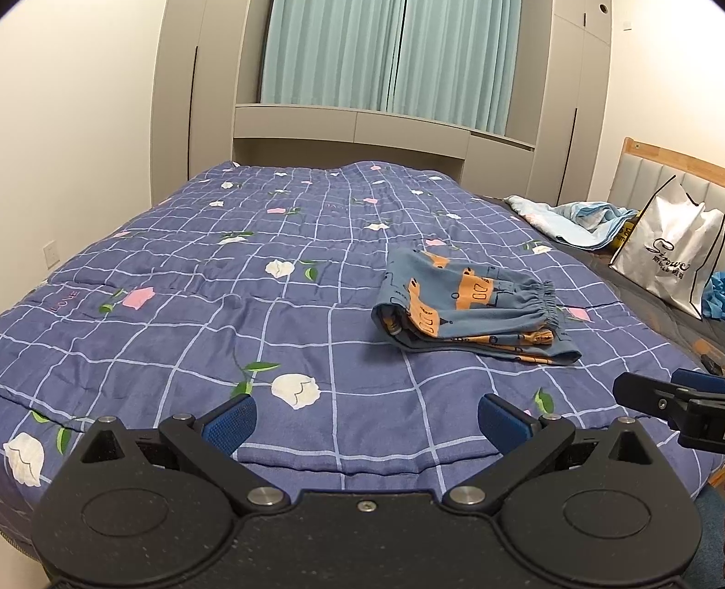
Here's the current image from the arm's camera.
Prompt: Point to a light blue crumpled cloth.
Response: (575, 222)

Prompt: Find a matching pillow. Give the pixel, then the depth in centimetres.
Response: No matching pillow visible

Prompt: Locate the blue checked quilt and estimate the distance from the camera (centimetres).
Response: (225, 319), 32.8 cm

